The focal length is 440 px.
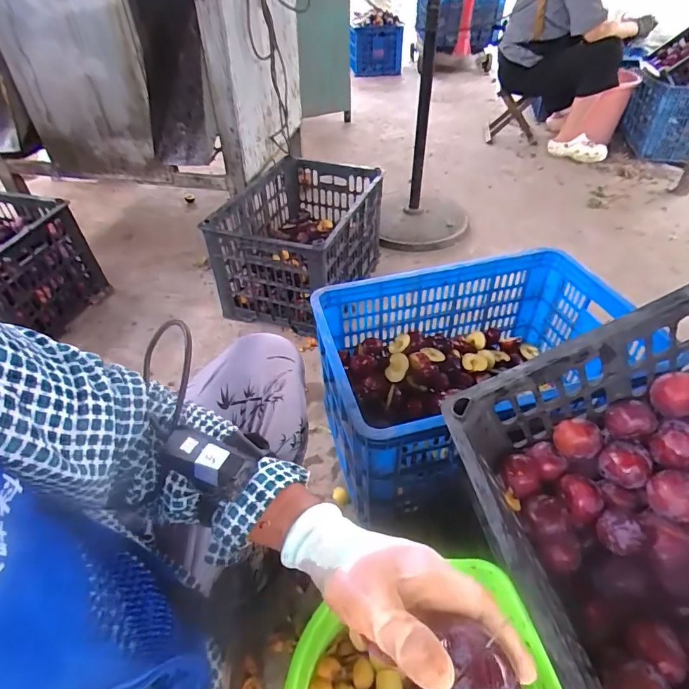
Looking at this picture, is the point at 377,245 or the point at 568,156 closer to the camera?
the point at 377,245

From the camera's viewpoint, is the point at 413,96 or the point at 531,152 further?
the point at 413,96

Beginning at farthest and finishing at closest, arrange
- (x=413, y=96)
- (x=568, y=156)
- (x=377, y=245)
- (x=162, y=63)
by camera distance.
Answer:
(x=413, y=96)
(x=568, y=156)
(x=377, y=245)
(x=162, y=63)

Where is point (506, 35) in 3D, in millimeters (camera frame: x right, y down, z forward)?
(687, -1311, 1844)

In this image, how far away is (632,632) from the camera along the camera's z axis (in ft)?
1.39

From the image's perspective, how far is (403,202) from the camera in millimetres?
1617

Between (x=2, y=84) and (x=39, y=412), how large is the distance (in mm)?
1237

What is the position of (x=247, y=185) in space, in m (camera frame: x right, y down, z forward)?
(-0.269, -0.442, 1.211)

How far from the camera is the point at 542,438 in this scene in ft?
1.77

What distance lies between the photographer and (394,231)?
5.021ft

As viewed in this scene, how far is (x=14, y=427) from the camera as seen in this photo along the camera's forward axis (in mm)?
224

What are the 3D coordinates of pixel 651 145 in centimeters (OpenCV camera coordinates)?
(135.9, -88.0, 192.4)

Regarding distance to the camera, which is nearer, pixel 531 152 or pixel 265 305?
pixel 265 305

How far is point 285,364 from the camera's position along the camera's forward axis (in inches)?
21.82

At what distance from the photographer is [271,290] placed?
1.20 meters

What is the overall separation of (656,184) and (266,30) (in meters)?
1.67

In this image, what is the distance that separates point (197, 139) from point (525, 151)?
1644 millimetres

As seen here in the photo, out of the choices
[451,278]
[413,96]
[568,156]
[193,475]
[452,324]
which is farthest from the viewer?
[413,96]

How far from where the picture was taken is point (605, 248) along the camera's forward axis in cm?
158.0

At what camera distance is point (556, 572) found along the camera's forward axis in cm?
47.4

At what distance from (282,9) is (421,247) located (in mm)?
783

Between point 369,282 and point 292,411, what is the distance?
1.277 feet
